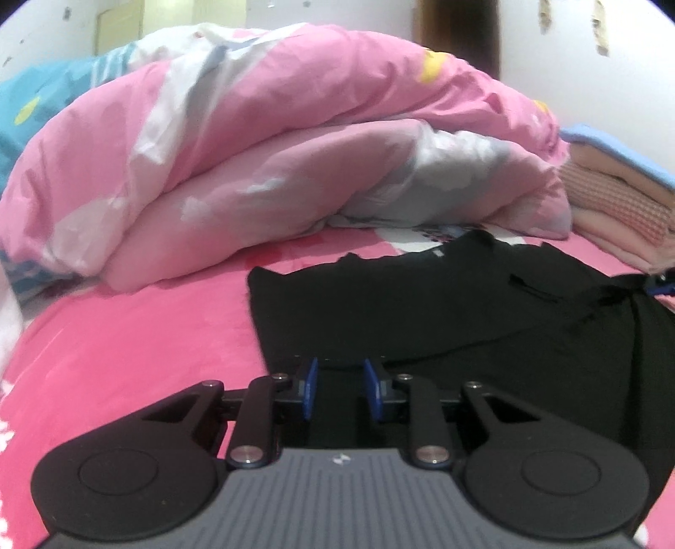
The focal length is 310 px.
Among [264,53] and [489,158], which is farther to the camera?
[489,158]

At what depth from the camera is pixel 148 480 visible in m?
0.044

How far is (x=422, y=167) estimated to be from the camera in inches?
14.25

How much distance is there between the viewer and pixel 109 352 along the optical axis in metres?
0.201

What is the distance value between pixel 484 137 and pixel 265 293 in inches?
14.67

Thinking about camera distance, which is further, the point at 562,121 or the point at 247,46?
the point at 562,121

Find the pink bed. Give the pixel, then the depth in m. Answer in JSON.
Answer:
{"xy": [127, 338], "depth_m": 0.218}

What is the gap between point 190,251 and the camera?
0.981ft

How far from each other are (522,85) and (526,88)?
3.8 centimetres

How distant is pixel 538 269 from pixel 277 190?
1.030 ft

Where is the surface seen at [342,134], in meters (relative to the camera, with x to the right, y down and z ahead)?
(0.004, -0.170, 0.320)

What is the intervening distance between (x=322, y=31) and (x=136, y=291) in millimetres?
372

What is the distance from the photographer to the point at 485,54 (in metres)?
1.640

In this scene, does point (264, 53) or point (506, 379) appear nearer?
point (506, 379)

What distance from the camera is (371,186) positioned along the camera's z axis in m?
0.379

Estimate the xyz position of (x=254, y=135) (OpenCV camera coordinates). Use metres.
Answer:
(-0.085, -0.156, 0.286)

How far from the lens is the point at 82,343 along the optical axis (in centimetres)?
20.4

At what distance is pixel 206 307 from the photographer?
26.6 centimetres
